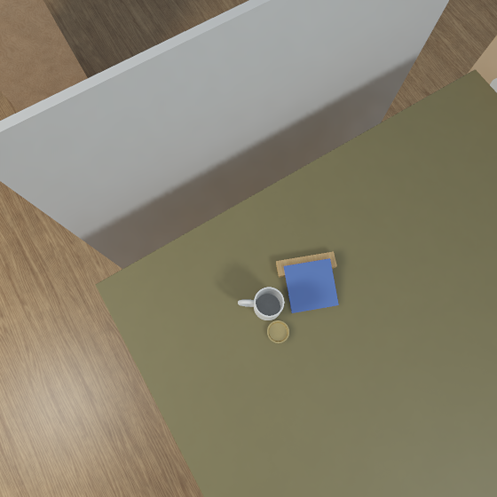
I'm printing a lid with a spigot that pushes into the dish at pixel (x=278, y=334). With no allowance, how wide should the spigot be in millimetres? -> approximately 45 millimetres
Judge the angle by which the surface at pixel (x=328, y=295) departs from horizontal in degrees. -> approximately 11°
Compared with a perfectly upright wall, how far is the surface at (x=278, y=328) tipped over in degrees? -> approximately 89°
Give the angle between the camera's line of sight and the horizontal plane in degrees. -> approximately 74°
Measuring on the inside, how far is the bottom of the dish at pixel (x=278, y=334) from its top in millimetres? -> approximately 6 millimetres
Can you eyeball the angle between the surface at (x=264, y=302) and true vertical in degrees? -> approximately 89°
